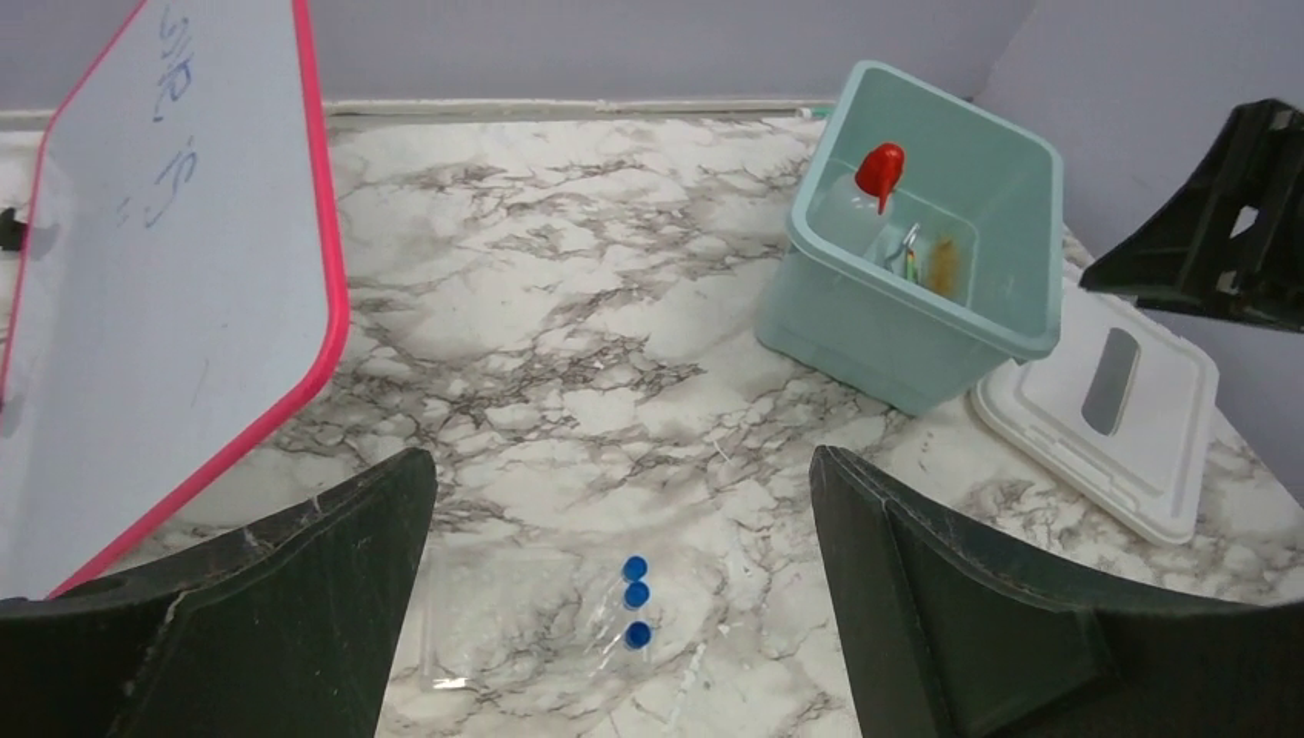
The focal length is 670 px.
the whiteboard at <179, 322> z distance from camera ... 0.293 m.
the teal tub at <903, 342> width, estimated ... 0.212 m.
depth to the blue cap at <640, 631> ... 0.354 m.
